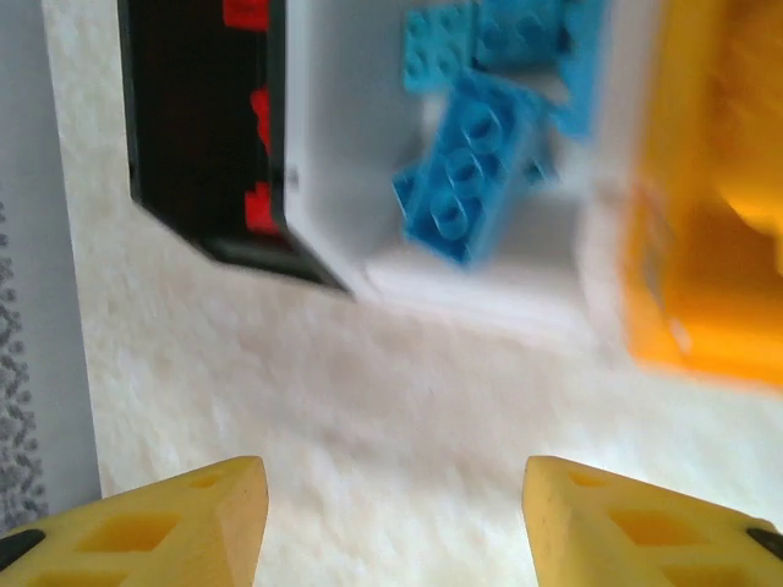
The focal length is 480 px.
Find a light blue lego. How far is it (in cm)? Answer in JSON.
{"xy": [438, 31], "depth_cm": 19.7}
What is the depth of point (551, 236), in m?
0.204
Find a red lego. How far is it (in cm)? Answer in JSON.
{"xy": [259, 220], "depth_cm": 26.4}
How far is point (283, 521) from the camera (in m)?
0.356
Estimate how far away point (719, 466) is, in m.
0.183
